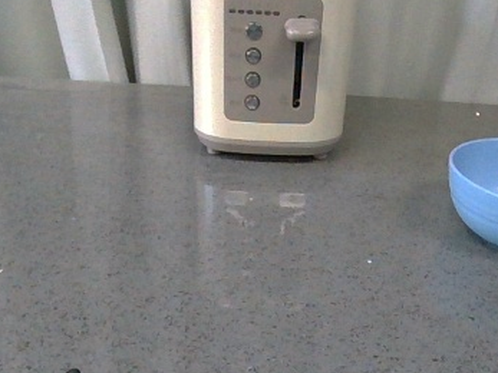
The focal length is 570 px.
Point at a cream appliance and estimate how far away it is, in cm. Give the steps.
Position in the image: (271, 0)
Edges: (193, 42), (350, 51)
Size in the image = sqrt((350 - 193)^2 + (51 - 42)^2) = 157 px
Physical size ≈ 14.2 cm
Distance = focal length * physical size / size in the image = 570 * 14.2 / 157 = 51.6 cm
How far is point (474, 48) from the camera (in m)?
0.740
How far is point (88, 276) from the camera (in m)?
0.390
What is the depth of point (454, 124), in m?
0.705
